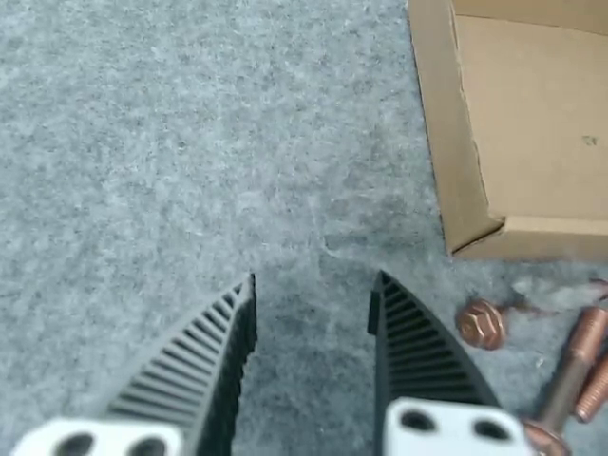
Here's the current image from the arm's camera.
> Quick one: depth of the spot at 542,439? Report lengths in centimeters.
15.8 centimeters.
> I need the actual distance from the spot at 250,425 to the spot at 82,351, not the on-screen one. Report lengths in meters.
0.067 meters.
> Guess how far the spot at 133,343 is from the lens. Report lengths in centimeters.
16.1 centimeters.
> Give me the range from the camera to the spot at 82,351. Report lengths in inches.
6.2 inches.
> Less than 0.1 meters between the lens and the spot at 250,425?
No.
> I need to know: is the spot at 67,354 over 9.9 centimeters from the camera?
Yes.
